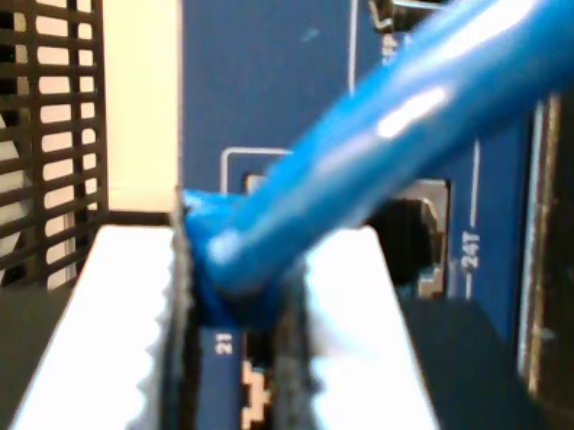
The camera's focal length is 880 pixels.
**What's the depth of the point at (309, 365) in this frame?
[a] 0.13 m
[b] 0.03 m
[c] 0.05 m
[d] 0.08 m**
[d] 0.08 m

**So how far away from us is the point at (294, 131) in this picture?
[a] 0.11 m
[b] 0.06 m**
[a] 0.11 m

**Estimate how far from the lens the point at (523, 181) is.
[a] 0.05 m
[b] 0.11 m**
[b] 0.11 m

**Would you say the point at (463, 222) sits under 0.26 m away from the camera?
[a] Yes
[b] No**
[a] Yes

